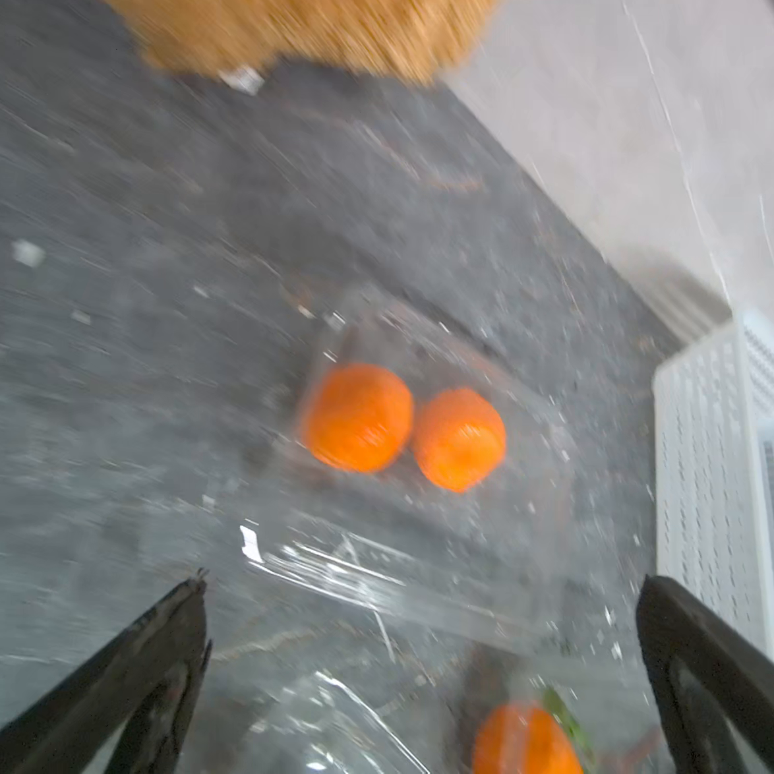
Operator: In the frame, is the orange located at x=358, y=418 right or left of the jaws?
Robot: left
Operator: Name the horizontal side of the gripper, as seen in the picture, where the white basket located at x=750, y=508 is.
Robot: right
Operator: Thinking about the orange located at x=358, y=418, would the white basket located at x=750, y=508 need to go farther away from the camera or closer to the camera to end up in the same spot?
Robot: closer
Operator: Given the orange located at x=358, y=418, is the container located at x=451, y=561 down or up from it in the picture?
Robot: down
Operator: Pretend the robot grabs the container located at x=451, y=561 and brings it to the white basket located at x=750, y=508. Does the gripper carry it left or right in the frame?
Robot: right
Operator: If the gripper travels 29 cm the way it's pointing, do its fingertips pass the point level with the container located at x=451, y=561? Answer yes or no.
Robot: yes
